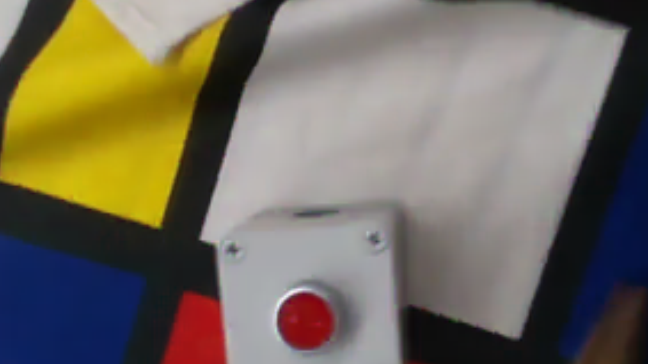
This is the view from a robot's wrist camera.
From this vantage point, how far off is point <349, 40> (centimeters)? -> That's 40.4 centimeters.
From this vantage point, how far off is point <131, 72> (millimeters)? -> Roughly 417 millimeters.
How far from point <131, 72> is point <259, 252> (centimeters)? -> Around 9.6 centimeters.
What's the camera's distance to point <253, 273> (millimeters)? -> Around 377 millimeters.
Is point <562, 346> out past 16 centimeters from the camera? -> Yep.
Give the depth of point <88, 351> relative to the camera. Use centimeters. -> I'd estimate 43.4 centimeters.
